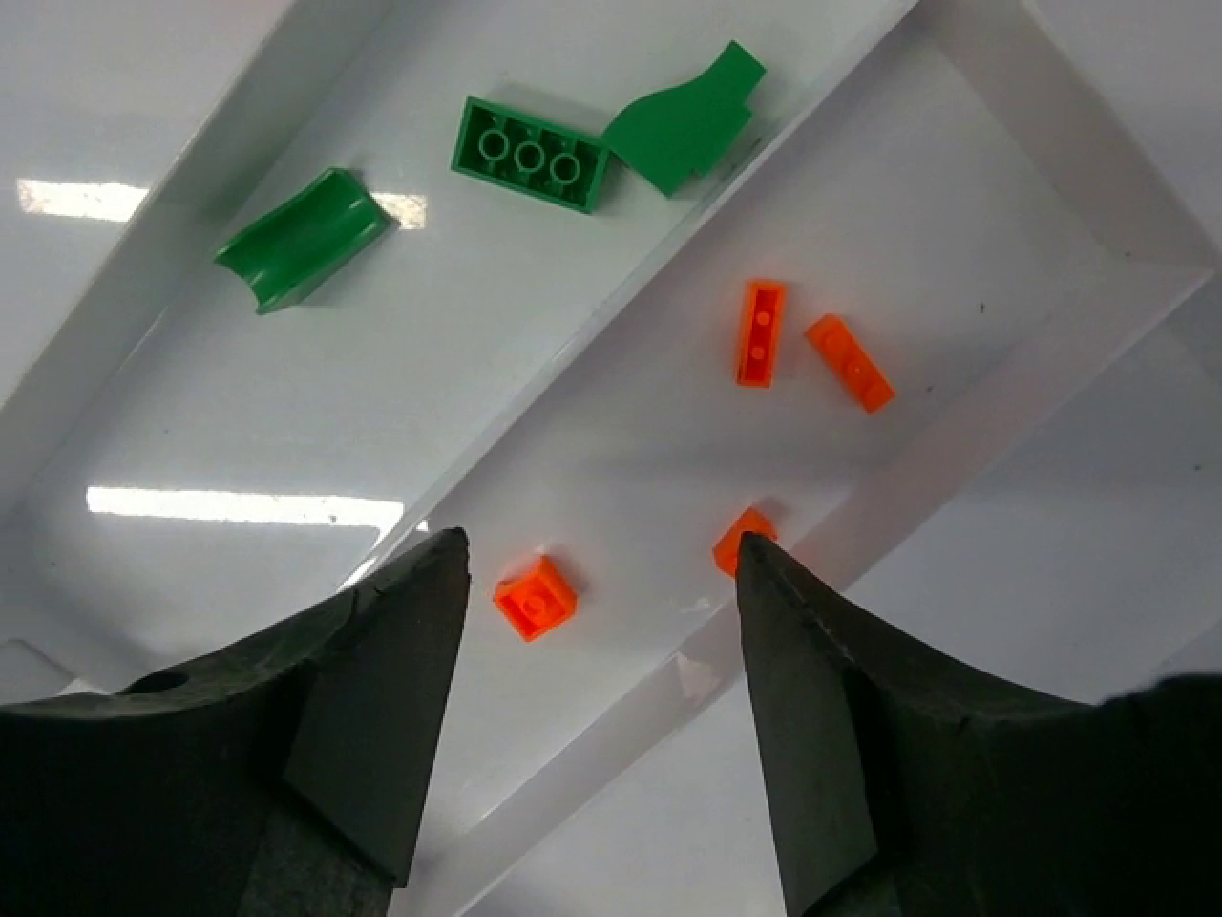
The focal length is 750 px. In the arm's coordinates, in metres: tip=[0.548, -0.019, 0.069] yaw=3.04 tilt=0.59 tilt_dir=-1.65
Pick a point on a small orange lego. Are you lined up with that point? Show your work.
Small orange lego: pixel (537, 600)
Where the gripper would land: (609, 477)
Gap right in the picture ≈ -0.019 m
Gap up in the picture ≈ -0.033 m
Picture right, in the arm's axes = (cos(yaw), sin(yaw)) = (cos(3.04), sin(3.04)) = (-0.995, 0.101)
Picture up, in the arm's axes = (-sin(yaw), cos(yaw)) = (-0.101, -0.995)
Move = gap right * picture right + gap up * picture up = -0.019 * (-0.995, 0.101) + (-0.033) * (-0.101, -0.995) = (0.022, 0.031) m
Goal = tip + move = (0.548, -0.019) + (0.022, 0.031) = (0.570, 0.012) m
Length of the move = sqrt(0.022^2 + 0.031^2) = 0.038 m
Lined up (within 0.02 m)? 0.038 >= 0.02, so no
